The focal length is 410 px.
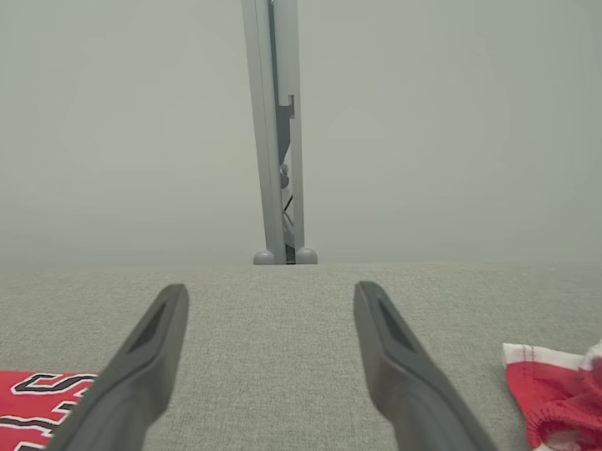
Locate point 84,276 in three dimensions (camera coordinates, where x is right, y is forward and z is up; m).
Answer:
(-0.244, 0.442, -0.057)

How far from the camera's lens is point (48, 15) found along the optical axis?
594 millimetres

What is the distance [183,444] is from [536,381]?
0.220 metres

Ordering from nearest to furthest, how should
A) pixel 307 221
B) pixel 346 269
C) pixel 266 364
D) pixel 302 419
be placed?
pixel 302 419 < pixel 266 364 < pixel 346 269 < pixel 307 221

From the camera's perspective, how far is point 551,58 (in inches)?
24.07

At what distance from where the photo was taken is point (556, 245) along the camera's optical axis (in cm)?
72.6

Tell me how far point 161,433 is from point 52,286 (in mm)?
271

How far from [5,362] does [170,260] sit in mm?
462

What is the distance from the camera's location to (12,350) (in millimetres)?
307

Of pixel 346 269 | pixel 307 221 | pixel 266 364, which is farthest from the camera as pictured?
pixel 307 221

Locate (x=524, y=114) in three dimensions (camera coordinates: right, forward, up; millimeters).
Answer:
(323, 642, 161)

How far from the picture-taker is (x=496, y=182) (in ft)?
2.249

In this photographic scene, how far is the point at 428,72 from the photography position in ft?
2.048

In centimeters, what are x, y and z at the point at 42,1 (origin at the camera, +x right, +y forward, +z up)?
(-37.5, 58.7, 32.6)

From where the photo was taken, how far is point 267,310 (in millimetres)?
357

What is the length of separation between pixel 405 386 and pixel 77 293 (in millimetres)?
403

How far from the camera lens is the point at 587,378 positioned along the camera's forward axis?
22.4 cm

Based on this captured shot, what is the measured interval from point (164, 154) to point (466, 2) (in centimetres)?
48.6

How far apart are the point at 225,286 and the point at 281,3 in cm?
41.7

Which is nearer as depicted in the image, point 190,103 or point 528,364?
point 528,364

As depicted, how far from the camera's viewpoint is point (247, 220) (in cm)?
72.3

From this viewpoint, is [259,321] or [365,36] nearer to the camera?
[259,321]

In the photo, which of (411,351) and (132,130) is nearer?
(411,351)
